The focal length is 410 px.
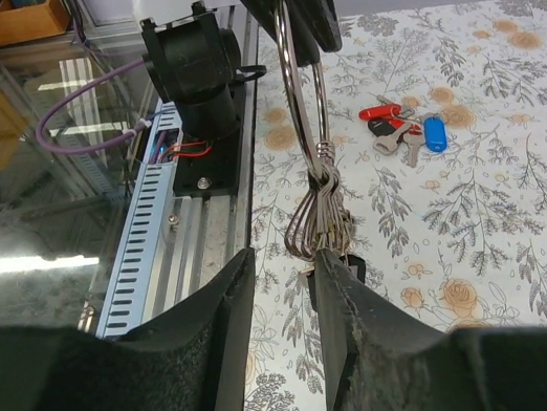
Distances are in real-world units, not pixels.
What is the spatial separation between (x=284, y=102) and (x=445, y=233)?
256 millimetres

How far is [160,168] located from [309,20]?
37.7cm

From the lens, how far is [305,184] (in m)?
0.431

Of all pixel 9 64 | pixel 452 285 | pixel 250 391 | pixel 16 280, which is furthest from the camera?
pixel 9 64

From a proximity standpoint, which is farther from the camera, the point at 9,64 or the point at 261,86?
the point at 9,64

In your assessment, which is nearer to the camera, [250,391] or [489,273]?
[250,391]

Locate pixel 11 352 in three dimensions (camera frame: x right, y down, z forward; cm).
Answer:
(-2.1, 1.2, 3.4)

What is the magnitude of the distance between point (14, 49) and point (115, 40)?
0.177 metres

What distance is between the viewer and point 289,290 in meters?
0.361

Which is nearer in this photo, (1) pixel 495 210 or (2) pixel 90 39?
(1) pixel 495 210

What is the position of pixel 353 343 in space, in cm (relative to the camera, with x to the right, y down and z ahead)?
(1.4, 2.3, 6.9)

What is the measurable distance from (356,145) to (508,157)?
6.19 inches

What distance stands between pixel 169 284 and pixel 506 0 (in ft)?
2.009

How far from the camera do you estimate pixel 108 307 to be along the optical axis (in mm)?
377

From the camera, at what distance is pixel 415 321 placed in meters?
0.082

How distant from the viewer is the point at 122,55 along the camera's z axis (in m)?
0.655

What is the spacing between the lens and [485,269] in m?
0.346

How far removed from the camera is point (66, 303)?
386 mm

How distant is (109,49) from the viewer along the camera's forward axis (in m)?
0.666

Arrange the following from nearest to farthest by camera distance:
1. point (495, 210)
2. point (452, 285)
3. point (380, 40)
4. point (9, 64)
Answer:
1. point (452, 285)
2. point (495, 210)
3. point (380, 40)
4. point (9, 64)

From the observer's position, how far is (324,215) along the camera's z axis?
152mm

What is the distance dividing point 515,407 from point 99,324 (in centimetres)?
39.0

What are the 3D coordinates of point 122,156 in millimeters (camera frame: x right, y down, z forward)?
(-182, -59, 498)
